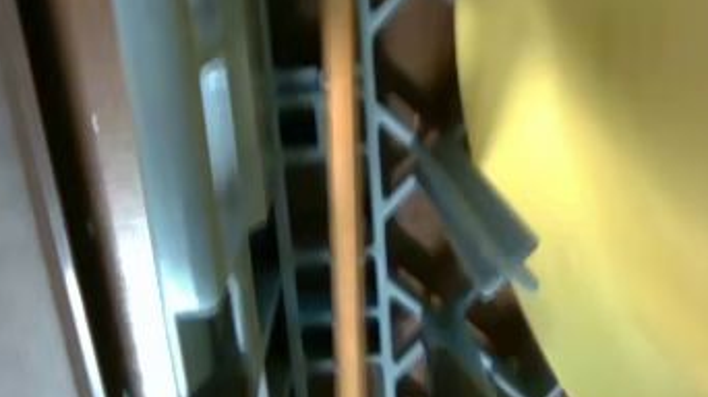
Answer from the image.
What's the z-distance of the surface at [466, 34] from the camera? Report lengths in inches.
Approx. 6.7 in
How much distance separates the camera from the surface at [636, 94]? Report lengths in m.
Approx. 0.189 m
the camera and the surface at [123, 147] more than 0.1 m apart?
Yes
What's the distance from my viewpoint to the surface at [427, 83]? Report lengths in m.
Approx. 0.190 m
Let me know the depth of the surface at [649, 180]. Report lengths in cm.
Approx. 19.5 cm
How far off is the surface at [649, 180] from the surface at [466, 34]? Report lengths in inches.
Approx. 2.8 in
